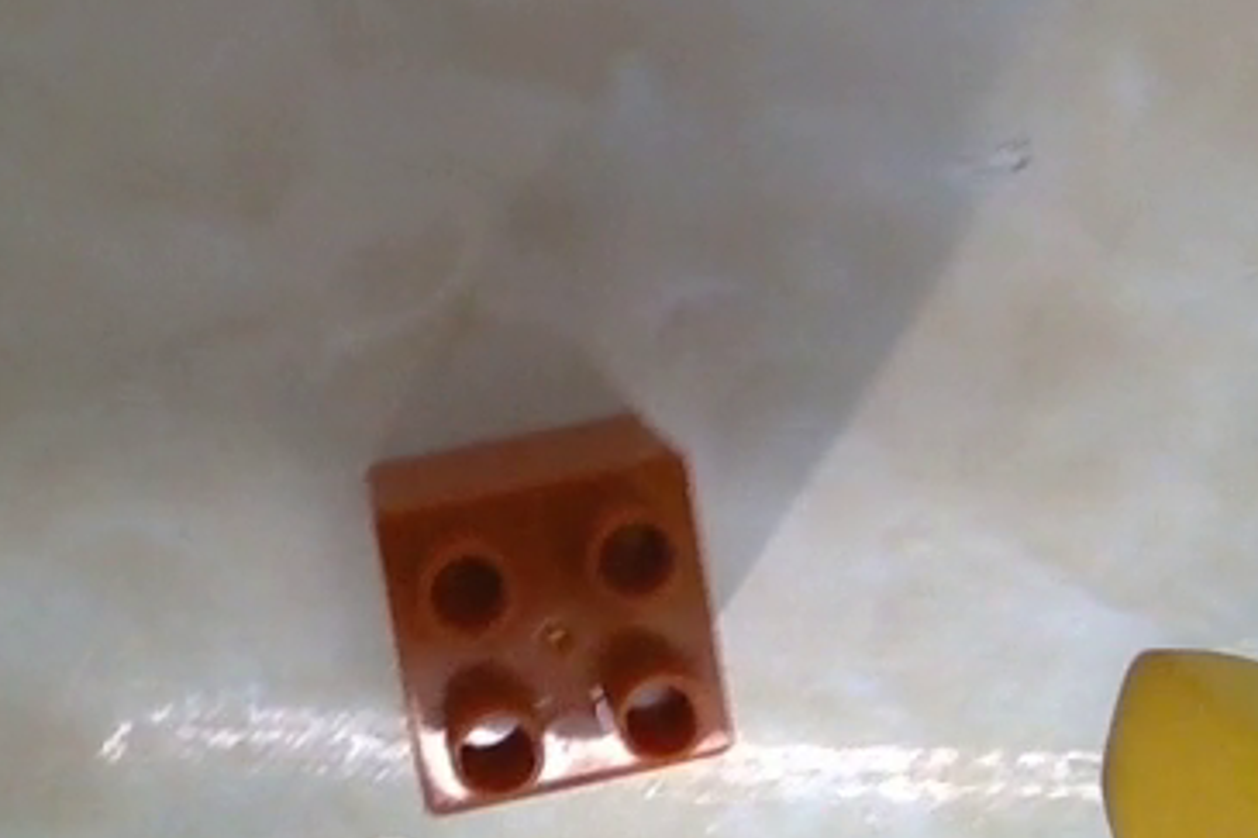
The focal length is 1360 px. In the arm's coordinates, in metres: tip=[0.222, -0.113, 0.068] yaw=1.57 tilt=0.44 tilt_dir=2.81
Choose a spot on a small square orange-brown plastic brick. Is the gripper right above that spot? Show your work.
Small square orange-brown plastic brick: pixel (539, 553)
Going straight down, the gripper lands at: (419, 561)
Error right in the picture ≈ 0.012 m
Error up in the picture ≈ 0.000 m
Picture right, in the arm's axes = (cos(yaw), sin(yaw)) = (cos(1.57), sin(1.57)) = (0.001, 1.000)
Picture up, in the arm's axes = (-sin(yaw), cos(yaw)) = (-1.000, 0.001)
Move = error right × picture right + error up × picture up = 0.012 × (0.001, 1.000) + 0.000 × (-1.000, 0.001) = (0.000, 0.012) m
New position = tip + move = (0.222, -0.113) + (0.000, 0.012) = (0.222, -0.101) m
Distance to move = √(0.000² + 0.012²) = 0.012 m
Lined up (within 0.02 m)? 0.012 < 0.02, so yes
